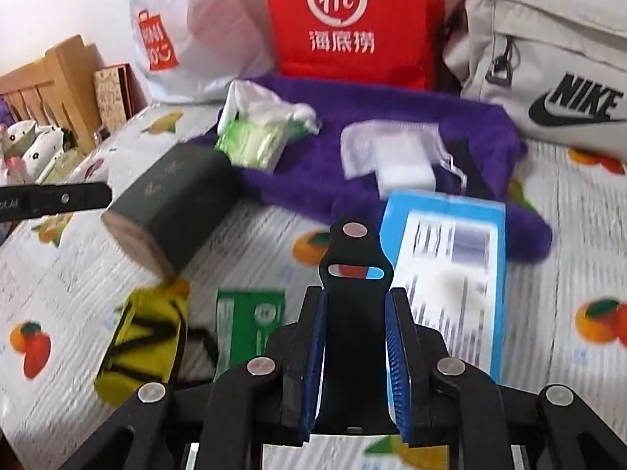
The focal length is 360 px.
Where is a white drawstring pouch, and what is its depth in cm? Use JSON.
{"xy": [389, 149], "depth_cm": 35.1}
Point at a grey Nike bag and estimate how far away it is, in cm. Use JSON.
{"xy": [581, 85], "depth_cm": 34.0}
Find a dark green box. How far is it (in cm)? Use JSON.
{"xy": [174, 201], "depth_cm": 27.9}
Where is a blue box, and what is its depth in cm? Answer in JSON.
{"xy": [448, 277], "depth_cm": 21.1}
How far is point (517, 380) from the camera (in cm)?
21.1
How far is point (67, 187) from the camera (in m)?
0.172
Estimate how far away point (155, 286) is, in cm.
28.8
